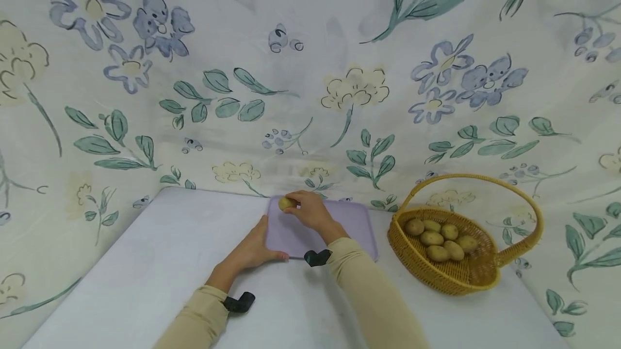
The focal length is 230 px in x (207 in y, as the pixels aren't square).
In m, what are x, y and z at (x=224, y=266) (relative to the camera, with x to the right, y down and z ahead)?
(-0.179, 0.195, 0.445)

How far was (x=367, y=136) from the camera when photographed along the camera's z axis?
529 millimetres

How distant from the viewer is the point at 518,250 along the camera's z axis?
490 mm

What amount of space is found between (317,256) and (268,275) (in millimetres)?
134

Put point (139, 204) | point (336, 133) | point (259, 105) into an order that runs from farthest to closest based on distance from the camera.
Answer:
point (139, 204)
point (336, 133)
point (259, 105)

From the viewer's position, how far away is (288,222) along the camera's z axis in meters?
0.63

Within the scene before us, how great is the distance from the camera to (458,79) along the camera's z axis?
1.454 feet

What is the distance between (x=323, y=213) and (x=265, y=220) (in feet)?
0.56

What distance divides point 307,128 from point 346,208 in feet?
1.13

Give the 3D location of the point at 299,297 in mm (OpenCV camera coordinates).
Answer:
(-35, 283, 479)

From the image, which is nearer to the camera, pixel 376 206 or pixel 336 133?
pixel 336 133

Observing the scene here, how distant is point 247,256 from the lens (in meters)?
0.47

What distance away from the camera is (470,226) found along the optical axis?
0.64 m

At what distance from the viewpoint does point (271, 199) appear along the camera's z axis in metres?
0.69

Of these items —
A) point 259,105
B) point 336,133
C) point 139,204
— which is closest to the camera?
point 259,105

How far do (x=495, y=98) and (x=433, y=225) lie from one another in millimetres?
373

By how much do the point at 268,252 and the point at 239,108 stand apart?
13.84 inches

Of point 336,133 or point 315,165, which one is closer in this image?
point 336,133

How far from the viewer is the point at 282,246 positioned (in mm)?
569

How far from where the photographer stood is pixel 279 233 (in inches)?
23.59

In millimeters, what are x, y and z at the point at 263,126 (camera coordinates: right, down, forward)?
(-122, -121, 522)

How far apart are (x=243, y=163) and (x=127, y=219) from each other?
1.040ft

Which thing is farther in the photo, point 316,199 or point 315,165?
point 315,165
